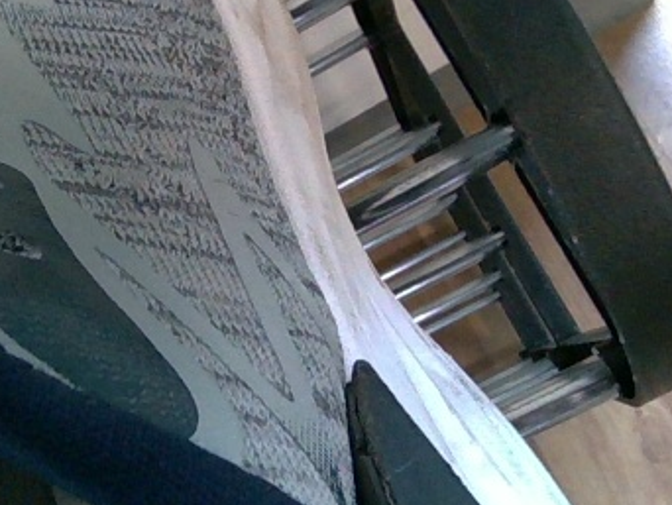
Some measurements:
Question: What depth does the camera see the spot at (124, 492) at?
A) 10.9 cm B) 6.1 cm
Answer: B)

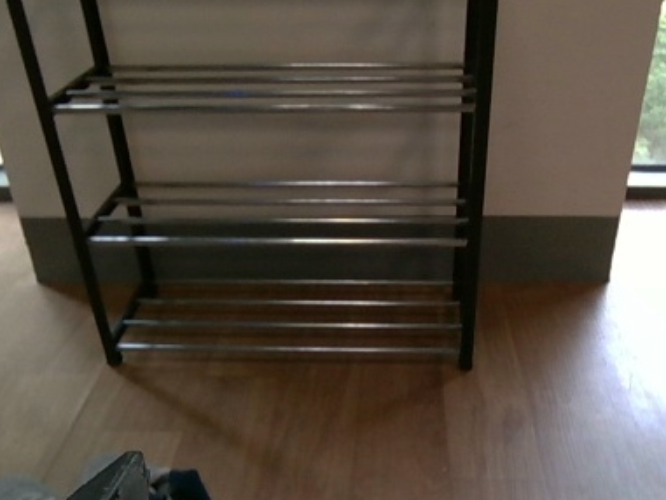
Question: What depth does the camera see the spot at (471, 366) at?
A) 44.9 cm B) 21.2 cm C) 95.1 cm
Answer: C)

